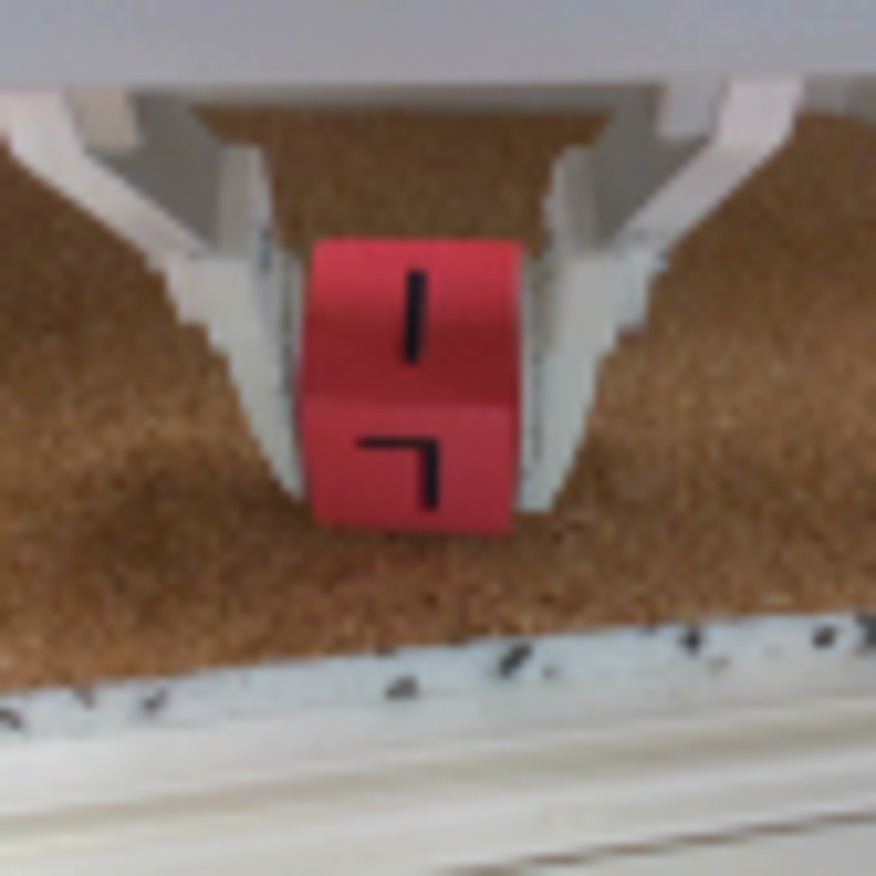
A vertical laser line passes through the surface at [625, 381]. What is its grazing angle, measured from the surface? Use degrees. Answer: 90 degrees.
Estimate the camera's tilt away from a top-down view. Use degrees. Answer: 58 degrees.
